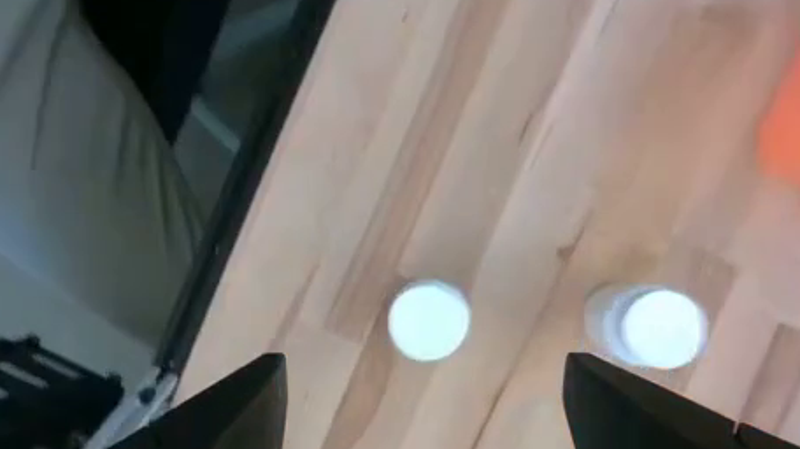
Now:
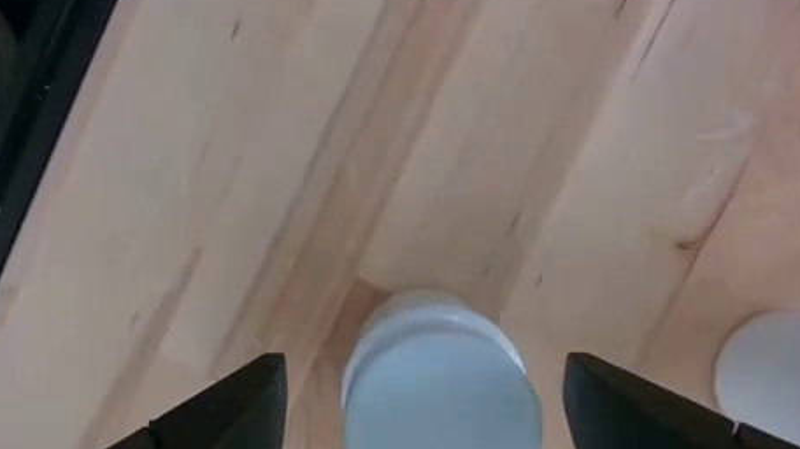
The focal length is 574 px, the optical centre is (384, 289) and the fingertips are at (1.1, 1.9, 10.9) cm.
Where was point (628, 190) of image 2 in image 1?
[533, 223]
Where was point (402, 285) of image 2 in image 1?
[419, 275]
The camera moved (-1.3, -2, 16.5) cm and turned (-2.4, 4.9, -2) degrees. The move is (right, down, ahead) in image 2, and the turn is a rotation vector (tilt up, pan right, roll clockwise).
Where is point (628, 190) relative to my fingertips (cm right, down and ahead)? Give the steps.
Same point in image 1: (533, 223)
Lens distortion: small
With the camera's turn undone = (533, 223) rotated by (2.4, -4.9, 2) degrees = (485, 204)
Shift in x = 485 - 628 = -143 px
Pixels from centre = 485 - 384 = 101 px
Depth = (focal length * move right - pixels from centre * move ahead) / shift = (574 * (-1.3) - 101 * 16.5) / (-143) = (-746.2 - 1666.5) / (-143) = -2412.7 / (-143) = 16.9 cm
Right of the camera = (x - centre x) * depth / focal length = (628 - 384) * 16.9 / 574 = 7.2 cm
Down from the camera = (y - centre y) * depth / focal length = (190 - 289) * 16.9 / 574 = -2.9 cm
Offset = (right, down, depth) - fingertips = (7.2, -2.9, 16.9) - (1.1, 1.9, 10.9) = (6.1, -4.8, 6.0) cm
Between the fingers? no
